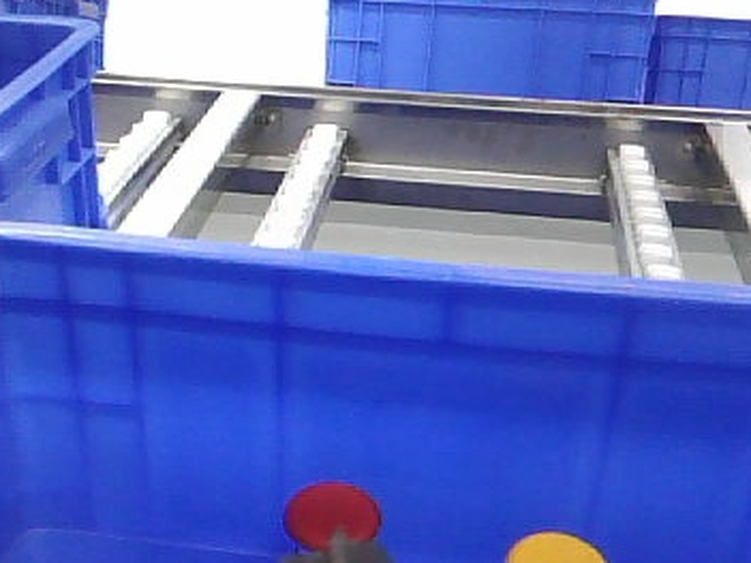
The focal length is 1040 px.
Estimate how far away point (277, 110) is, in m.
0.964
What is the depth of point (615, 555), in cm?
45.7
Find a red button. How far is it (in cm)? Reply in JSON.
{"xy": [326, 510], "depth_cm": 40.9}
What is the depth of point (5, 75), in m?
0.703
